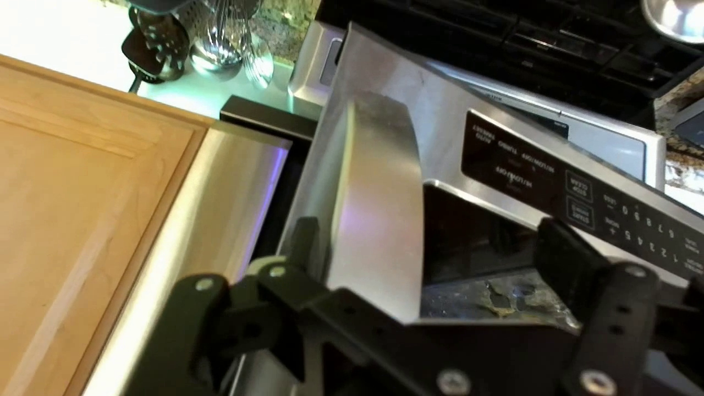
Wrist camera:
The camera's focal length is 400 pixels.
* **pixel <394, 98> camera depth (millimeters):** 242
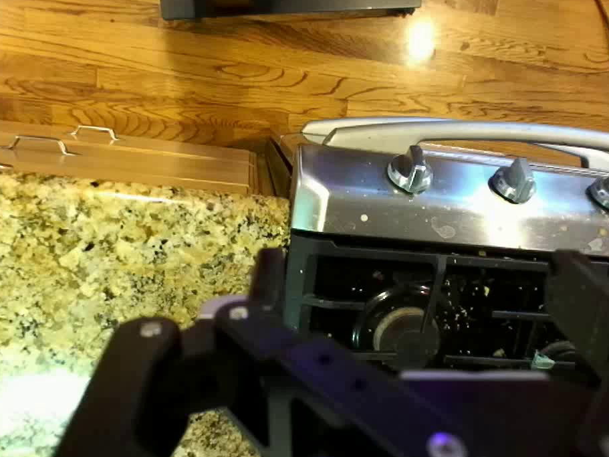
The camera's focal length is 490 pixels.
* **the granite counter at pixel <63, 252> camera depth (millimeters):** 507
